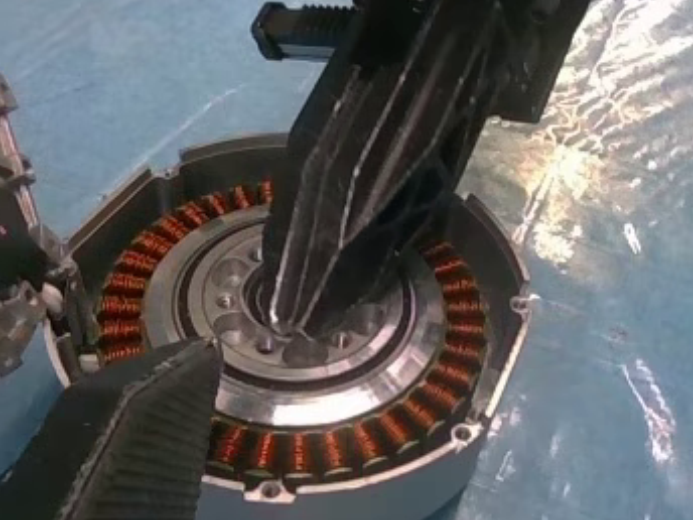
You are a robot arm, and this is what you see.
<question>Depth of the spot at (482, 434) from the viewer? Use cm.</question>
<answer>It's roughly 13.7 cm from the lens.</answer>
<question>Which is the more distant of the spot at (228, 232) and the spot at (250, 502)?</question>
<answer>Probably the spot at (228, 232).</answer>
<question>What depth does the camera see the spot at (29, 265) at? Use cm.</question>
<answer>14.0 cm.</answer>
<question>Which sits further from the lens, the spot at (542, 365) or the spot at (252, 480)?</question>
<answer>The spot at (542, 365) is the more distant one.</answer>
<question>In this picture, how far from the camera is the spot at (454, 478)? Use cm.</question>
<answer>The camera is 14.0 cm from the spot at (454, 478).</answer>
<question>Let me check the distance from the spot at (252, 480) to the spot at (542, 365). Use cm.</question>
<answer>Somewhere around 7.4 cm.</answer>
